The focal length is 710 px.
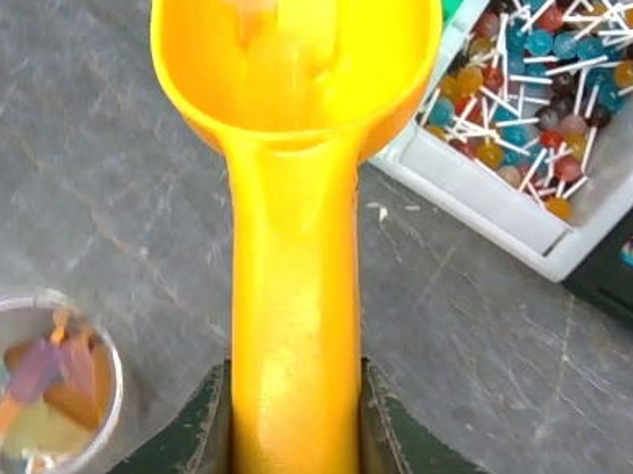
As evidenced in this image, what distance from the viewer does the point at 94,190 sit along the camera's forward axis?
0.362m

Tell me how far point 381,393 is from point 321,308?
1.9 cm

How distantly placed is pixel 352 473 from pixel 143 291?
253mm

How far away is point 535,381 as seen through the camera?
1.230 feet

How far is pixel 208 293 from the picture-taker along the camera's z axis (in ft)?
1.169

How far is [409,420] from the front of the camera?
0.109 meters

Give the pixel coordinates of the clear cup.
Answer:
[20,384]

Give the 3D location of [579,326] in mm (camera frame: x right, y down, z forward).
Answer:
(146, 50, 390)

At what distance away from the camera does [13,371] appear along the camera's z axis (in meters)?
0.285

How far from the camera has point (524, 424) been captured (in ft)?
1.203

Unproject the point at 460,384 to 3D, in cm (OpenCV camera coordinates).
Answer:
(7.6, 7.8, 36.7)

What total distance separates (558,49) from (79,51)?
261 millimetres

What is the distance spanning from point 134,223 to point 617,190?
237mm

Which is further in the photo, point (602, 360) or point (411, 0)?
point (602, 360)

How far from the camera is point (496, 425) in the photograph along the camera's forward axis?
363 mm

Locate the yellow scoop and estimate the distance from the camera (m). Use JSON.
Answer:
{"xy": [298, 53], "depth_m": 0.162}

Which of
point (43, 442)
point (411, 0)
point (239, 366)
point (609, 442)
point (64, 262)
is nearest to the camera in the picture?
point (239, 366)

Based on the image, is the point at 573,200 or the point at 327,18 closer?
the point at 327,18

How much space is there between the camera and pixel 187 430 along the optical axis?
0.339 ft
